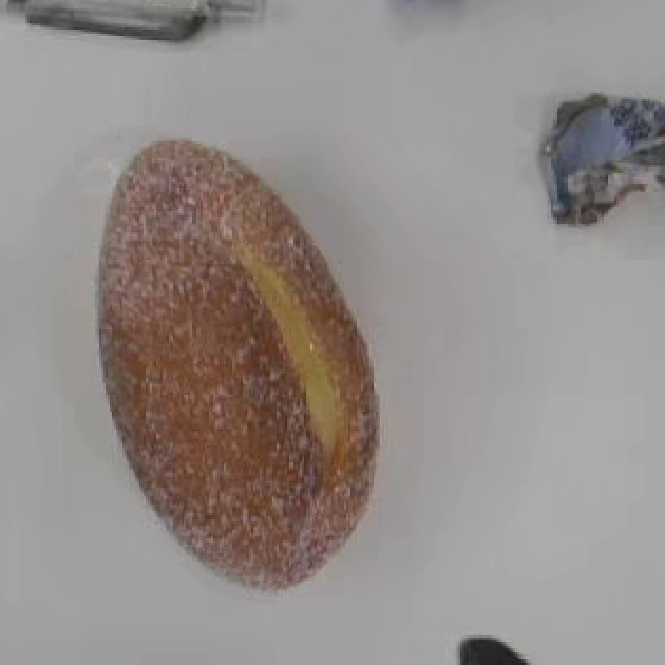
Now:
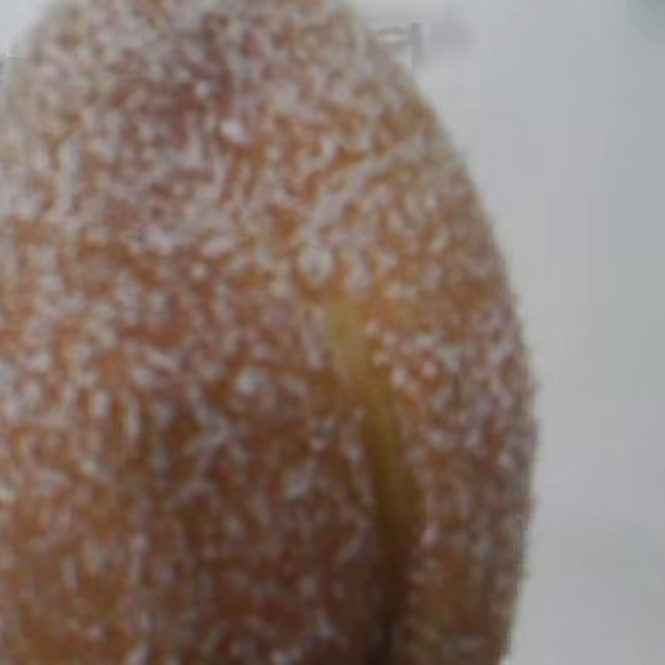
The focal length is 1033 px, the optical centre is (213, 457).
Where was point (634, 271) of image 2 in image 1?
[342, 179]
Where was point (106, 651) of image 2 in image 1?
moved
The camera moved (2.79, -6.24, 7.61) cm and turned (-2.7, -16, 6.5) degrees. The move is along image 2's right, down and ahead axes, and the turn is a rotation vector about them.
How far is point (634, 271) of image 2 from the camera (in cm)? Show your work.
Match in image 1: (342, 179)
Lens distortion: small
With the camera's turn undone = (342, 179) rotated by (2.7, 16, -6.5) degrees = (618, 71)
Parallax in y = 71 - 271 = -200 px
Pixels from centre = 71 - 457 = -386 px
Depth = (focal length × move down - pixels from centre × move ahead) / parallax = (1033 × (-6.24) - (-386) × 7.61) / (-200) = (-6445.92 - (-2937.46)) / (-200) = -3508.46 / (-200) = 17.5 cm
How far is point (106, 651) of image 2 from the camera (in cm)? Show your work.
Match in image 1: it moved, so can't triangulate
Depth by eye ≈ 7.0 cm
